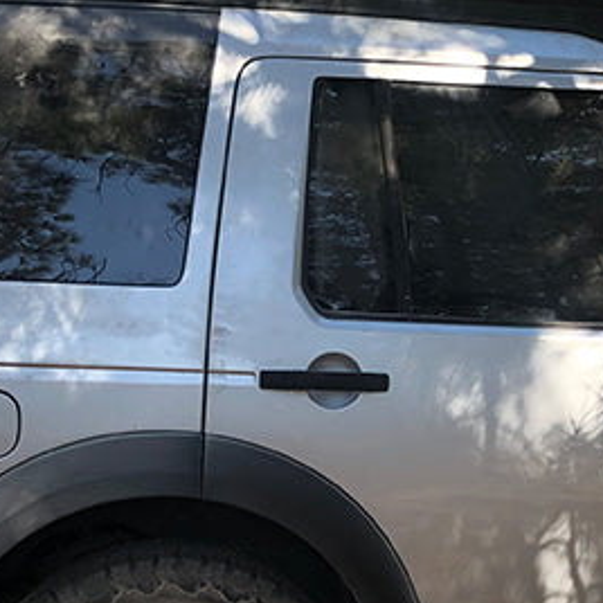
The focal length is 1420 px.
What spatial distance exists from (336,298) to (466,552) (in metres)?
0.64

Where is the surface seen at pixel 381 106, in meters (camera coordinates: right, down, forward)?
(0.18, -0.44, 3.29)

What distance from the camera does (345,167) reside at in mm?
3260

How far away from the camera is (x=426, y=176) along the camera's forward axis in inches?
129

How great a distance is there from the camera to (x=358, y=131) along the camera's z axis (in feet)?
10.8

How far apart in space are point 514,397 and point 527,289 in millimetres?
262

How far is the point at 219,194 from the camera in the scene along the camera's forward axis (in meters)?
3.19

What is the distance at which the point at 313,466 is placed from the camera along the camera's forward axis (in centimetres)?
308

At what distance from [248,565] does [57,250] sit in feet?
2.65

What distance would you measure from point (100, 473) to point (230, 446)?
0.28m

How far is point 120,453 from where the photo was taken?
3019 millimetres

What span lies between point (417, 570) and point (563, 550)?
342mm

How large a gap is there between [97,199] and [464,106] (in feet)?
2.84

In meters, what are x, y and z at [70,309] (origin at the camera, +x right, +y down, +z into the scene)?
(-0.50, 0.02, 3.08)

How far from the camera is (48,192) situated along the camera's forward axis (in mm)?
3165

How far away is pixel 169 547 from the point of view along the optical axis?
10.1ft

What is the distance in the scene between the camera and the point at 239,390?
10.1 ft

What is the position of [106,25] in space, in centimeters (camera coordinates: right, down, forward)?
(-44, -62, 327)
